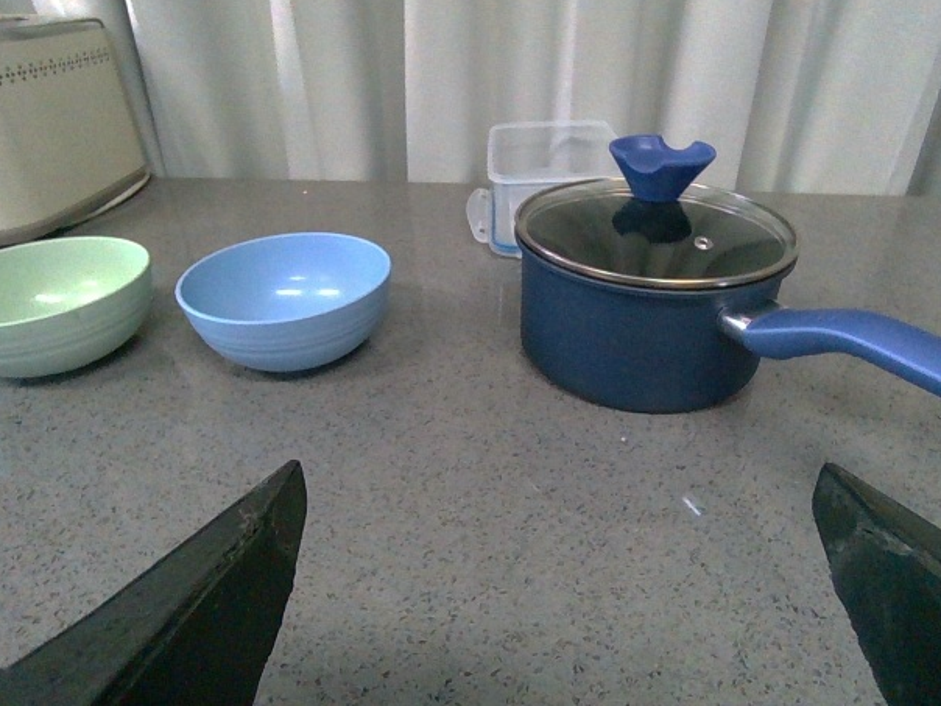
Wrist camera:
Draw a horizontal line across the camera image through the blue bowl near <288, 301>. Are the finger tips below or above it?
below

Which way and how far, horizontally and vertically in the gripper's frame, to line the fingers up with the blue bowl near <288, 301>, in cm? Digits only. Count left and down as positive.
(16.1, 13.4)

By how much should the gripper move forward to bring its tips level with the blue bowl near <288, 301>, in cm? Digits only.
33.2

